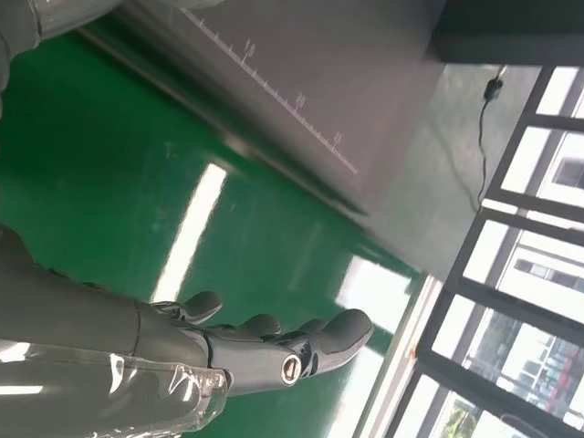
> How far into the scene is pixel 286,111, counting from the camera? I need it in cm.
Around 23.3 cm
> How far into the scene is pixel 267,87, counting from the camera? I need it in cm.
Around 21.7 cm
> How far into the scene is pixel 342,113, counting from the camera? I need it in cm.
Around 27.2 cm
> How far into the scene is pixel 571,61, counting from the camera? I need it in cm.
Around 30.2 cm
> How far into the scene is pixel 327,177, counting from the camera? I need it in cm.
Around 28.5 cm
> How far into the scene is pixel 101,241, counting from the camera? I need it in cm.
Around 24.5 cm
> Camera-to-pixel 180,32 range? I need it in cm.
Around 17.5 cm
